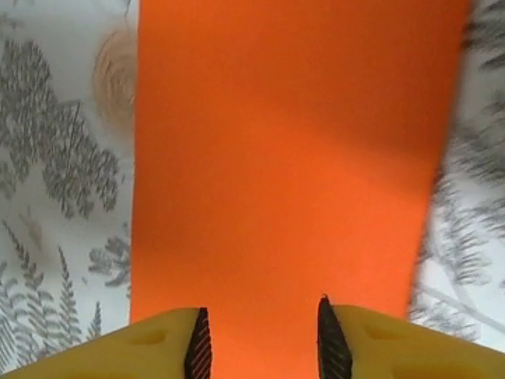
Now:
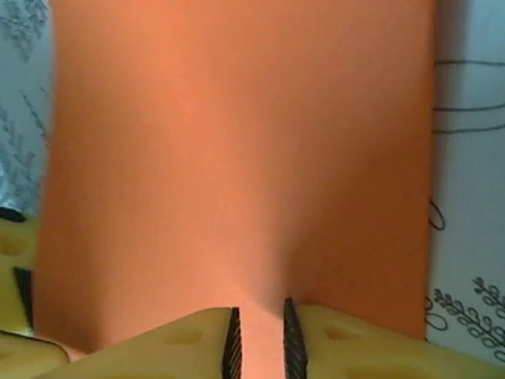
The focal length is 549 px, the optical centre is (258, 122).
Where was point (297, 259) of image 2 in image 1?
moved
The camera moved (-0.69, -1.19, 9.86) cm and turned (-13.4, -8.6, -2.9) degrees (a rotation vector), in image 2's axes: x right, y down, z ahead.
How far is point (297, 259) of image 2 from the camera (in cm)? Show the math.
Match in image 1: it moved, so can't triangulate
Estimated depth: about 8.7 cm
